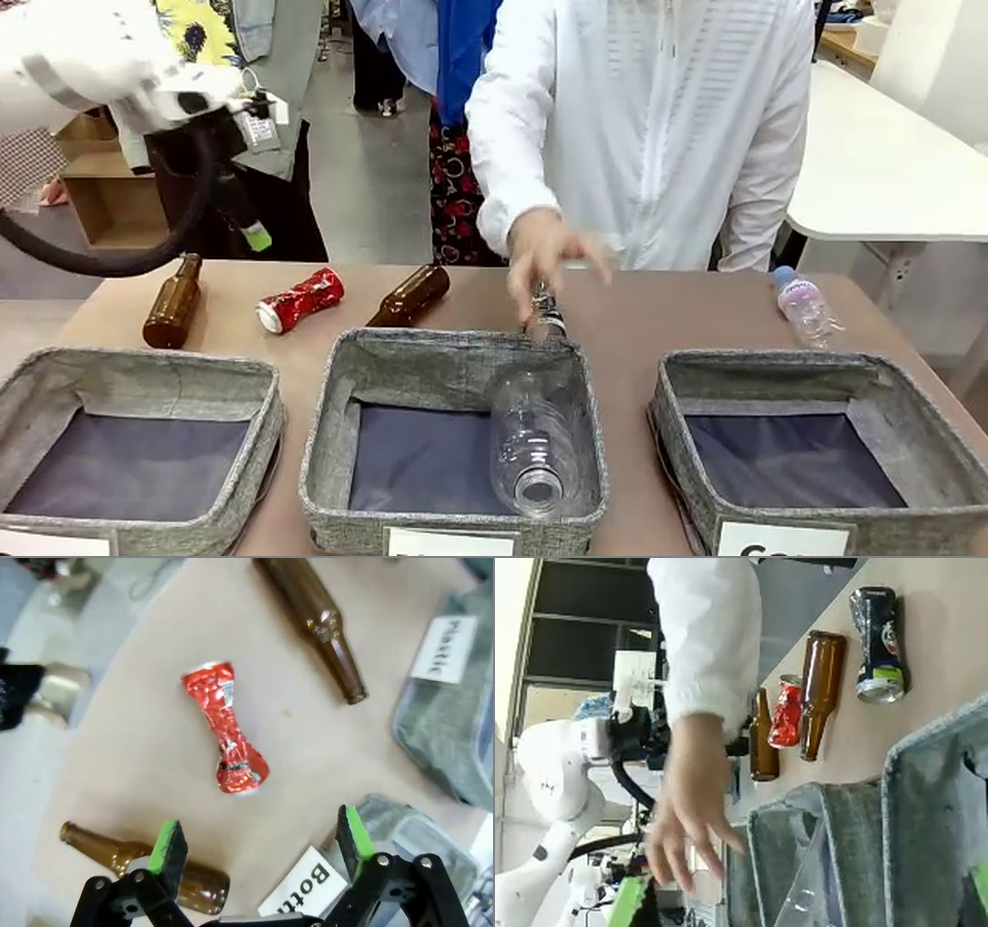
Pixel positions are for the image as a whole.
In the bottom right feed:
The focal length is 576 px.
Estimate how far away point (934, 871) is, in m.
0.48
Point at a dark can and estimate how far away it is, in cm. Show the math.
Position in the image: (880, 643)
Opposite edges: (875, 588), (883, 702)
Size in pixels = √((883 - 875)² + (702 - 588)²) = 114 px
Real size ≈ 13.1 cm
Depth = focal length × real size / size in pixels = 576 × 13.1 / 114 = 66.2 cm
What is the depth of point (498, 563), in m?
5.00
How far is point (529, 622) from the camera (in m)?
5.25
